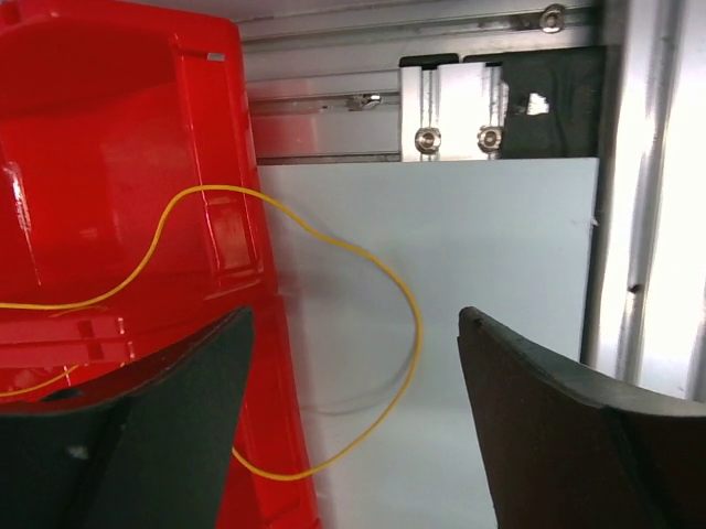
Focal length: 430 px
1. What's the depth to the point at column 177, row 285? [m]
approximately 0.201 m
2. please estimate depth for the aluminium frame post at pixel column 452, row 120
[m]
approximately 0.208 m
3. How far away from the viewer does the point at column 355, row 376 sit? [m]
approximately 0.227 m
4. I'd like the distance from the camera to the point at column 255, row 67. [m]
approximately 0.249 m
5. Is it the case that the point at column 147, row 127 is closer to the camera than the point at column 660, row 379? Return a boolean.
false
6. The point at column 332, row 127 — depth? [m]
approximately 0.222 m
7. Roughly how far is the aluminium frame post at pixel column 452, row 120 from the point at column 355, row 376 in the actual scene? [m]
approximately 0.138 m
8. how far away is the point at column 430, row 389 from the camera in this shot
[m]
approximately 0.218 m
